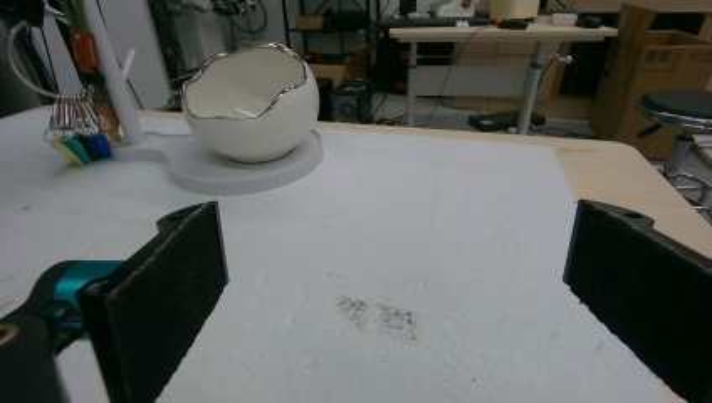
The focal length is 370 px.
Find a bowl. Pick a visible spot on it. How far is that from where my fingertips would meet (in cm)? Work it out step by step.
Where the fingertips would meet: at (384, 222), depth ~ 11.2 cm
Bowl: at (251, 93), depth ~ 41.5 cm
Forward = object depth - fingertip depth = 41.5 - 11.2 = 30.3 cm
Right of the fingertips ~ -12.8 cm
Down from the fingertips ~ -12.9 cm
Total distance = sqrt(forward**2 + right**2 + down**2) = sqrt(30.3**2 + (-12.8)**2 + (-12.9)**2) = 35.3 cm
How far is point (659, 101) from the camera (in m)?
1.163
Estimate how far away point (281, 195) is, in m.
0.347
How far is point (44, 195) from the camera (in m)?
0.359
